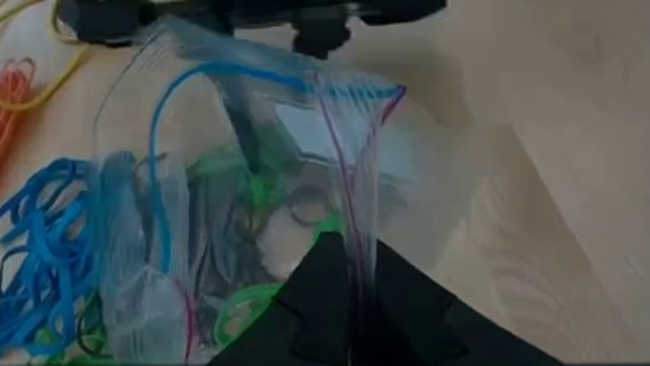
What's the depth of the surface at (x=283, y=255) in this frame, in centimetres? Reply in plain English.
In camera coordinates, the surface at (x=283, y=255) has a depth of 29.6 centimetres.

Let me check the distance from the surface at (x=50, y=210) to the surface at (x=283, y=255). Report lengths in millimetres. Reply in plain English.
The direct distance between the surface at (x=50, y=210) and the surface at (x=283, y=255) works out to 175 millimetres.

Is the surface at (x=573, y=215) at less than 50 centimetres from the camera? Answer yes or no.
Yes

